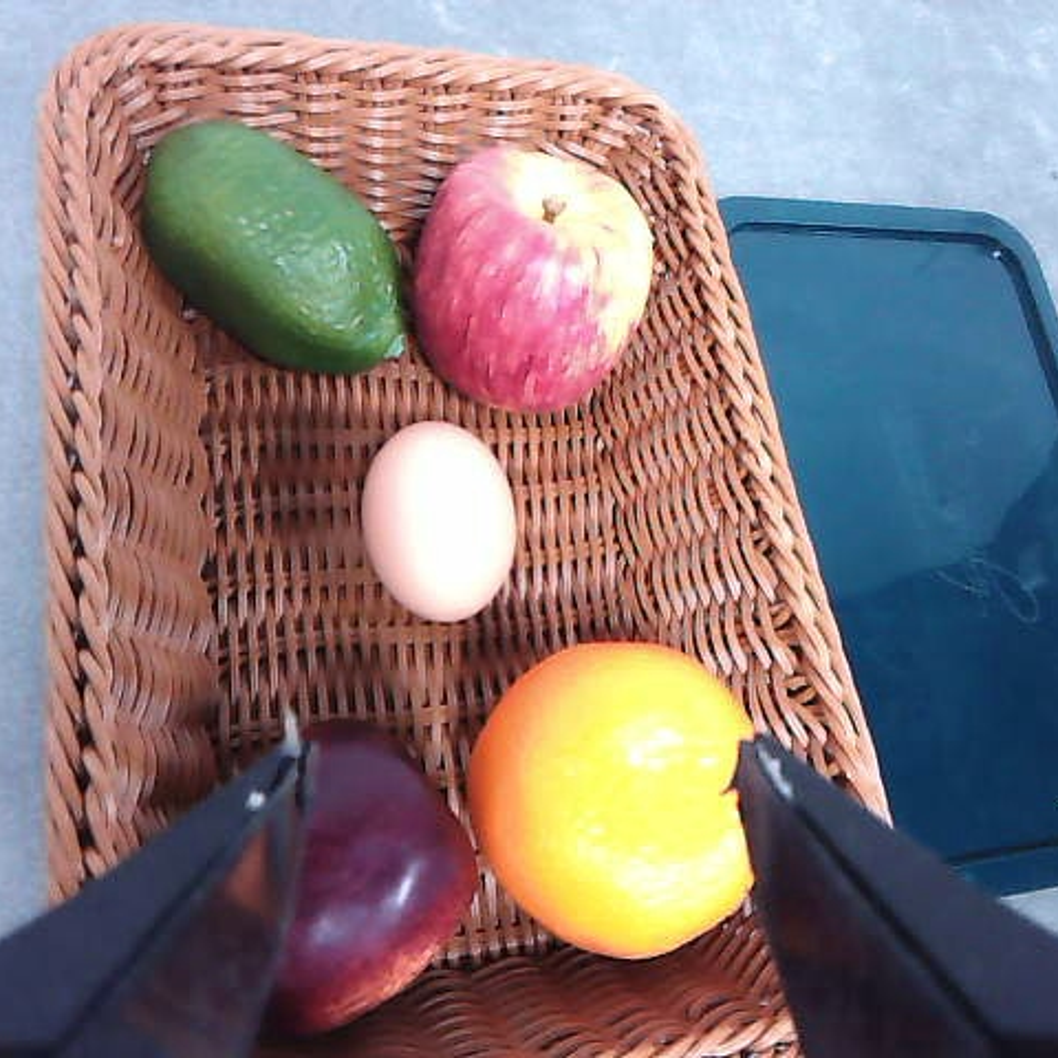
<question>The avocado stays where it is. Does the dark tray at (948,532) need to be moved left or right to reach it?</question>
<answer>left</answer>
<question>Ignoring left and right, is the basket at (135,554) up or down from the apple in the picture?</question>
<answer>down</answer>
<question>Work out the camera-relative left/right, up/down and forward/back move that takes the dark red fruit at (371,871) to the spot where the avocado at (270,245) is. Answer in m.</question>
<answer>0.038 m to the left, then 0.152 m up, then 0.060 m forward</answer>
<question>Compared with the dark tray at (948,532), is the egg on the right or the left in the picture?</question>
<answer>left</answer>
